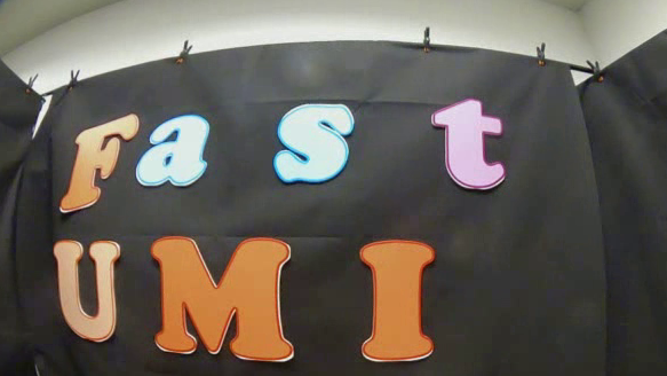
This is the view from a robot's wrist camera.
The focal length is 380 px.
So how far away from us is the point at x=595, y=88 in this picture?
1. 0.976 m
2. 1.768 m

1

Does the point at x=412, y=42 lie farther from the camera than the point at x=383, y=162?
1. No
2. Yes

2

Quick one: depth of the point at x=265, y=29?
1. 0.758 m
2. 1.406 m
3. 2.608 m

2

